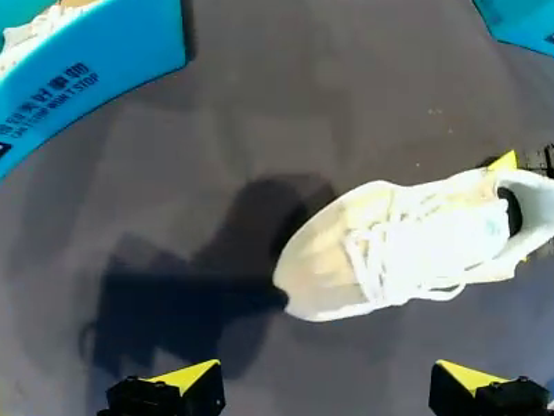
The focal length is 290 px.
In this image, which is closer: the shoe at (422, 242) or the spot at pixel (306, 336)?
shoe at (422, 242)

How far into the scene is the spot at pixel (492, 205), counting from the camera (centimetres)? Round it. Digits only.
19

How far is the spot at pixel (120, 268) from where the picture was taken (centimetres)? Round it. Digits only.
28

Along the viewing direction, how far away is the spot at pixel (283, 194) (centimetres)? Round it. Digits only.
28

